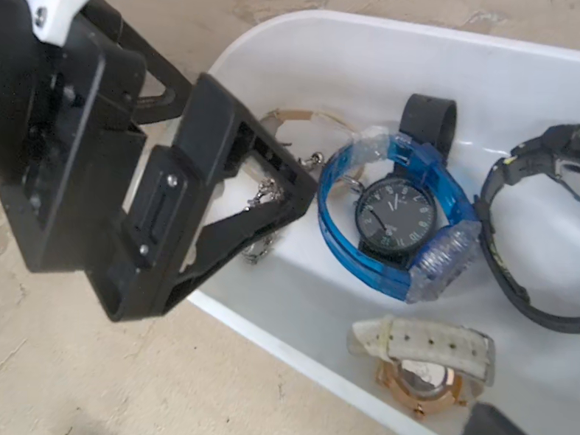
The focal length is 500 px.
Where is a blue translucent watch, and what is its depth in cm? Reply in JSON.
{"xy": [412, 283], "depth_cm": 21.6}
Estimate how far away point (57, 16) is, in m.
0.14
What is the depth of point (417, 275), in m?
0.22
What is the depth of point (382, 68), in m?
0.28
